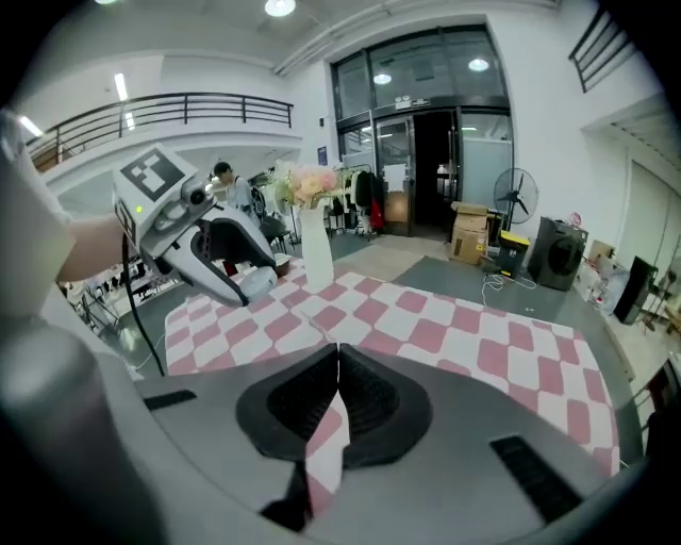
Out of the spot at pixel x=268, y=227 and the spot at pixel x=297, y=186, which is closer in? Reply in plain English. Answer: The nearer to the camera, of the spot at pixel x=268, y=227 and the spot at pixel x=297, y=186, is the spot at pixel x=297, y=186.
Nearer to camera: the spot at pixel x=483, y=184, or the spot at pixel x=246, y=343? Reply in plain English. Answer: The nearer to the camera, of the spot at pixel x=483, y=184 and the spot at pixel x=246, y=343, is the spot at pixel x=246, y=343.
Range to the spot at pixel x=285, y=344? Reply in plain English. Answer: In camera coordinates, the spot at pixel x=285, y=344 has a depth of 310 millimetres.
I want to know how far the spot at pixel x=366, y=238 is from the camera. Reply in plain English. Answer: From the lens, the spot at pixel x=366, y=238 is about 3448 millimetres away.
